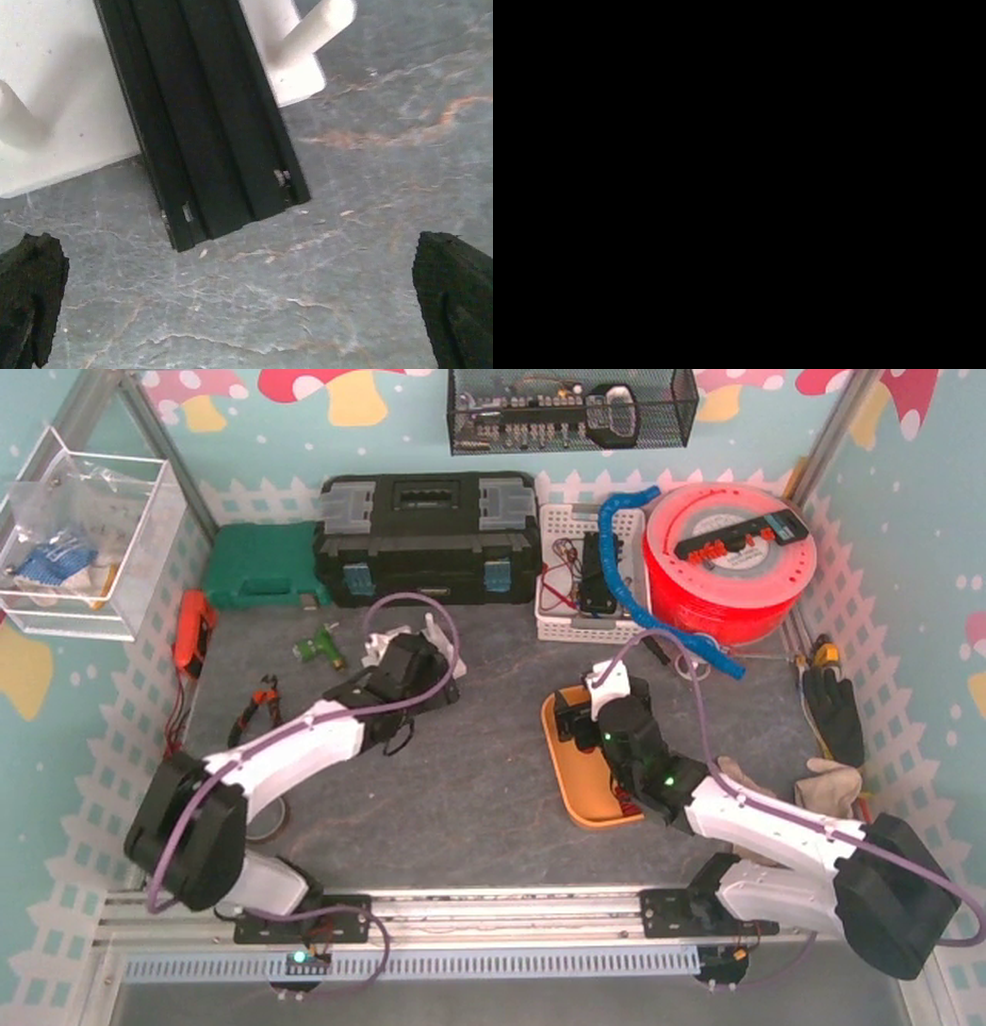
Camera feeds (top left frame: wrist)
what in-plane offset gets the end effector aligned with the white peg fixture at (x=45, y=72) in the wrist cam view
Measure in m.
=> 0.085 meters to the left and 0.018 meters up.
how to center the jaws on the black rail at (x=183, y=72)? left or right, up or down, how much
Measure in m.
=> 0.026 meters to the left and 0.018 meters up, then it's aligned.
How far forward must the end effector still travel before its fingertips draw level with the black rail at (x=183, y=72), in m?
=> Around 0.095 meters to go.
would 0.06 meters of forward travel leave the gripper short of the white peg fixture at (x=45, y=72)
Return a boolean.
=> true
